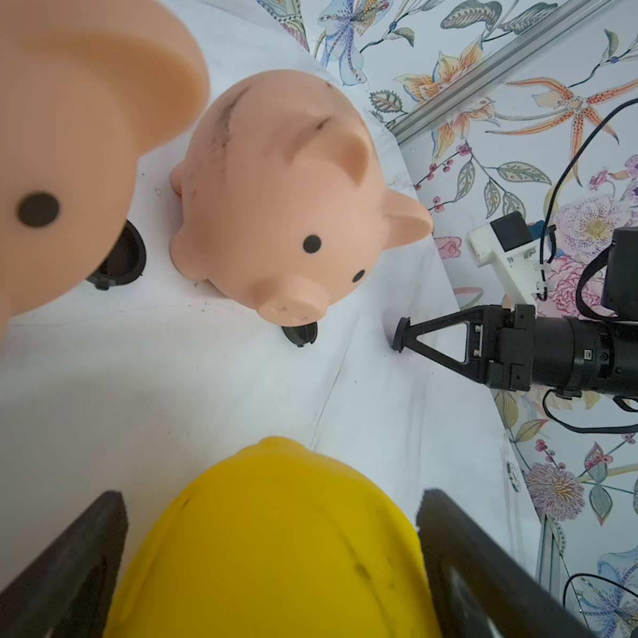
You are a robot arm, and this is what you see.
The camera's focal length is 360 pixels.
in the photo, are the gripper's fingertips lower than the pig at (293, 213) Yes.
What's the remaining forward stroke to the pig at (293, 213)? Around 7.8 cm to go.
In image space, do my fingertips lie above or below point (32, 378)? In the image, the fingertips are below point (32, 378).
